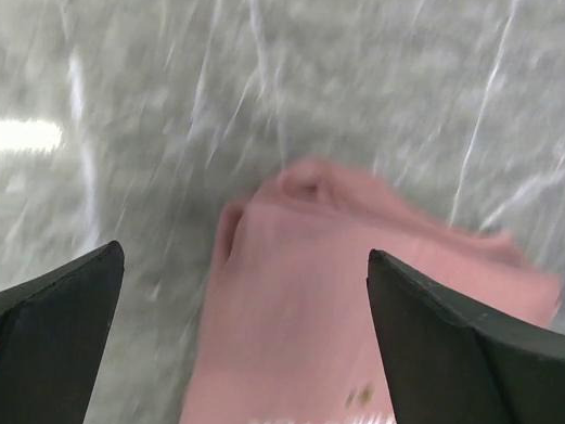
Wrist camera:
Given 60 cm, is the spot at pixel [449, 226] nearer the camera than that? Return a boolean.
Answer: true
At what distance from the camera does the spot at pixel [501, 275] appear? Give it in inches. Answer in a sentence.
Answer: Looking through the camera, the spot at pixel [501, 275] is about 11.6 in away.
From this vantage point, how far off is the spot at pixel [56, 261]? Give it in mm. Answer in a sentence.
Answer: Measured from the camera, the spot at pixel [56, 261] is 210 mm away.
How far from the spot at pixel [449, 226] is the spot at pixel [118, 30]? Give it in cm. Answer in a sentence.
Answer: The spot at pixel [118, 30] and the spot at pixel [449, 226] are 24.8 cm apart.
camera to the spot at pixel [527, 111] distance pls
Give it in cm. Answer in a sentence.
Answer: The range from the camera to the spot at pixel [527, 111] is 32.6 cm.
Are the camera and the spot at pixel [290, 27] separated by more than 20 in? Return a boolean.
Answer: false
